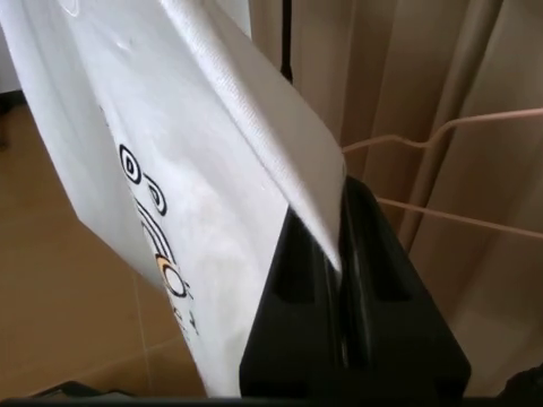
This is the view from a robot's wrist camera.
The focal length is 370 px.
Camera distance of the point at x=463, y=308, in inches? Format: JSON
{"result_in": 33.2}
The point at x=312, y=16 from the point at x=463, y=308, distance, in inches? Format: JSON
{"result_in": 31.5}
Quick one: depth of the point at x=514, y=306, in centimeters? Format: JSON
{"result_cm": 68.3}
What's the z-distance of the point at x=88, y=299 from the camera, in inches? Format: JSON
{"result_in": 50.2}
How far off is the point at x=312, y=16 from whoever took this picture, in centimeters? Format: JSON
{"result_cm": 87.8}
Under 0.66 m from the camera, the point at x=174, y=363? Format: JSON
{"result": false}
